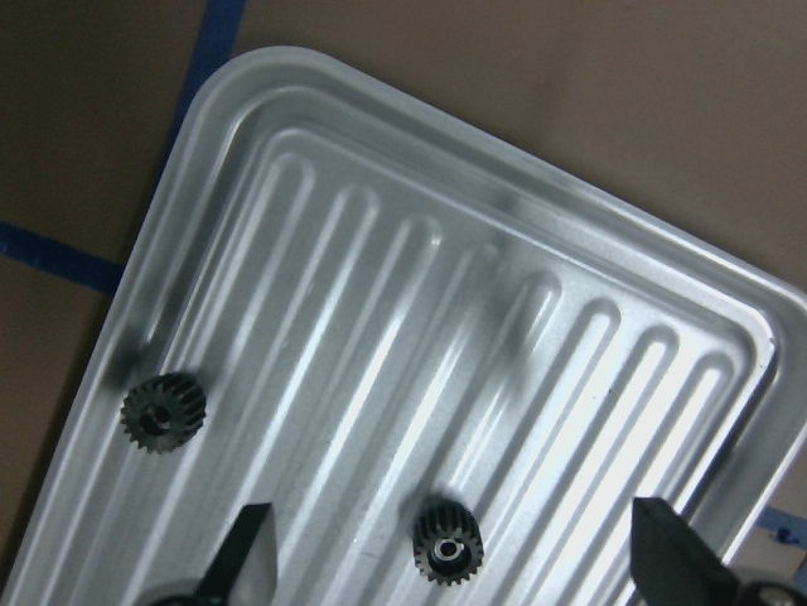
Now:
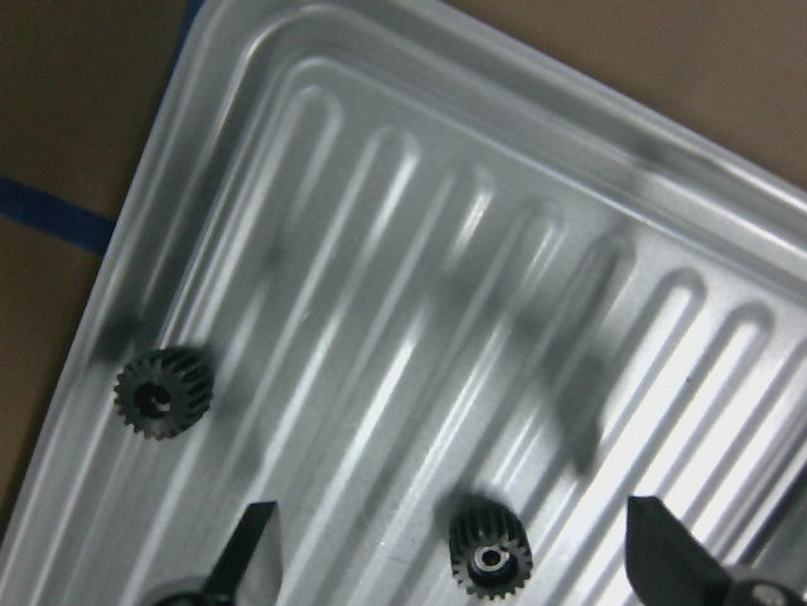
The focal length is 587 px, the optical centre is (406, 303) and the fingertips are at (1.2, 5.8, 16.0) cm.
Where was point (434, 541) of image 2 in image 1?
[400, 537]
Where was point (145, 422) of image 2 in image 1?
[148, 439]
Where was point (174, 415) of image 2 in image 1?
[173, 432]
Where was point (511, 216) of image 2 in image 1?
[457, 257]
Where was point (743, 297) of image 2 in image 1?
[651, 320]
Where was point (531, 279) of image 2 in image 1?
[475, 309]
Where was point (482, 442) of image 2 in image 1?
[439, 449]
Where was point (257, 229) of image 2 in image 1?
[244, 271]
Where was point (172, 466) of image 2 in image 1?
[170, 477]
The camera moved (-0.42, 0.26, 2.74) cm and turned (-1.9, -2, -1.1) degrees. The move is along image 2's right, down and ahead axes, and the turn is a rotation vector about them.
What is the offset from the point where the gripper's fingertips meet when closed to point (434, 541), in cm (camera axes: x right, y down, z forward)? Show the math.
In image 1: (400, 537)
Lens distortion: small
Without the rotation = (400, 537) rotated by (1.9, 2, 1.1) degrees = (416, 515)
Disparity in y = 515 - 541 = -26 px
Pixels from centre = 515 - 303 = 212 px
Depth = (focal length * move down - pixels from centre * move ahead) / disparity = (587 * 0.26 - 212 * 2.74) / (-26) = (152.62 - 580.88) / (-26) = -428.26 / (-26) = 16.5 cm
Right of the camera = (x - centre x) * depth / focal length = (434 - 406) * 16.5 / 587 = 0.8 cm
Down from the camera = (y - centre y) * depth / focal length = (541 - 303) * 16.5 / 587 = 6.7 cm
From the fingertips = (right, down, depth) - fingertips = (0.8, 6.7, 16.5) - (1.2, 5.8, 16.0) = (-0.4, 0.9, 0.5) cm
Between the fingers? yes
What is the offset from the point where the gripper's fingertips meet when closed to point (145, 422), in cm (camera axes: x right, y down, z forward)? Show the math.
In image 1: (148, 439)
Lens distortion: small
Without the rotation = (148, 439) rotated by (1.9, 2, 1.1) degrees = (171, 412)
Disparity in x = 171 - 145 = 26 px
Pixels from centre = 171 - 406 = -235 px
Depth = (focal length * move right - pixels from centre * move ahead) / disparity = (587 * (-0.42) - (-235) * 2.74) / 26 = (-246.54 - (-643.9)) / 26 = 397.36 / 26 = 15.3 cm
Right of the camera = (x - centre x) * depth / focal length = (145 - 406) * 15.3 / 587 = -6.8 cm
Down from the camera = (y - centre y) * depth / focal length = (422 - 303) * 15.3 / 587 = 3.1 cm
From the fingertips = (right, down, depth) - fingertips = (-6.8, 3.1, 15.3) - (1.2, 5.8, 16.0) = (-8.0, -2.7, -0.7) cm
Between the fingers? no
